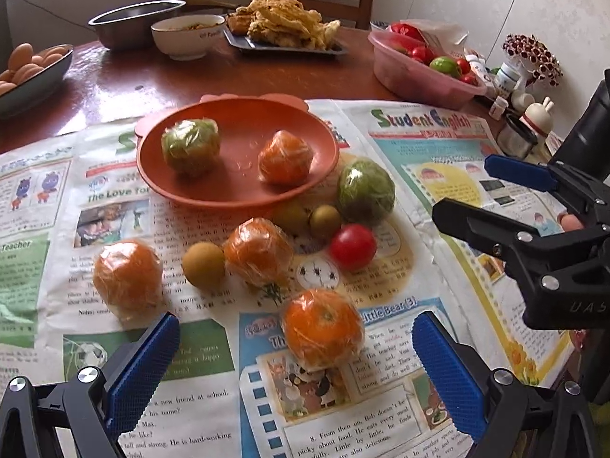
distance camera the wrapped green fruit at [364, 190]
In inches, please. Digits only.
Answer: 7.4
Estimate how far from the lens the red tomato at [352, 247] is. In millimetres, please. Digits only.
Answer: 175
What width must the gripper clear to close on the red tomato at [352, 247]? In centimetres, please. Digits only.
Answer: 3.2
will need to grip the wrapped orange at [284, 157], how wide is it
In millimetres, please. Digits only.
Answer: 38
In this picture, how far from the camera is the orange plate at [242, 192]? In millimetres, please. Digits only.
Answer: 210
